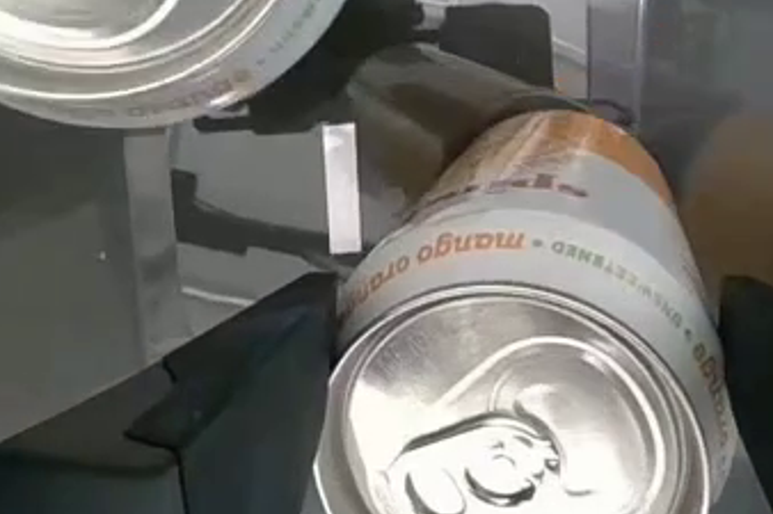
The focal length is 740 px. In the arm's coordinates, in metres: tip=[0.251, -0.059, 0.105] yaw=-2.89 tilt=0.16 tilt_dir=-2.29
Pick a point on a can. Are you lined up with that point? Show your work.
Can: pixel (531, 437)
Going straight down, the gripper lands at: (531, 293)
Error right in the image ≈ -0.004 m
Error up in the image ≈ -0.011 m
Image right, in the arm's axes = (cos(yaw), sin(yaw)) = (cos(-2.89), sin(-2.89)) = (-0.969, -0.249)
Image up, in the arm's axes = (-sin(yaw), cos(yaw)) = (0.249, -0.969)
Move = error right × image right + error up × image up = -0.004 × (-0.969, -0.249) + (-0.011) × (0.249, -0.969) = (0.001, 0.012) m
Goal = tip + move = (0.251, -0.059) + (0.001, 0.012) = (0.252, -0.047) m
Distance to move = √(0.001² + 0.012²) = 0.012 m
Lined up (within 0.02 m)? 0.012 < 0.02, so yes
